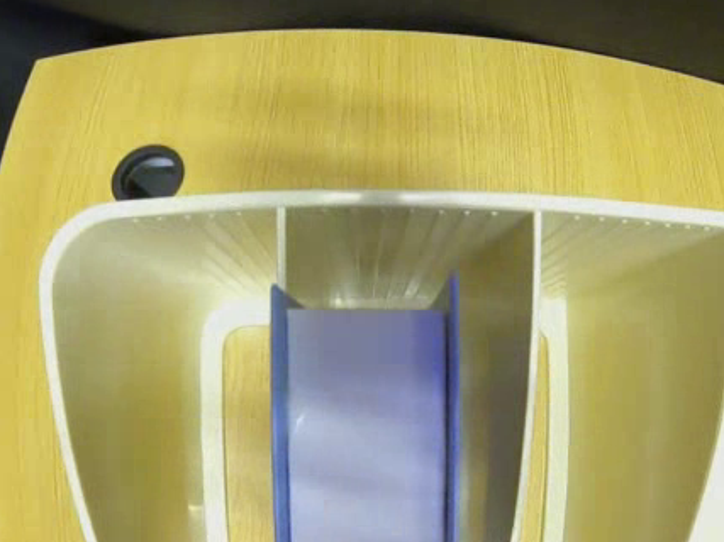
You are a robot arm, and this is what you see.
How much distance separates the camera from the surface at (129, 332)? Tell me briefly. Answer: 0.213 m, roughly.
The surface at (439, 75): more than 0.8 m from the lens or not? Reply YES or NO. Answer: NO
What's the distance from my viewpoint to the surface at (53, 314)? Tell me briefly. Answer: It's roughly 0.154 m from the lens.
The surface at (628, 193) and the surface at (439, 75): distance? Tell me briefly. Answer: I'd say 0.169 m.
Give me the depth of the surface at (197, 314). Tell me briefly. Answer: I'd say 0.297 m.
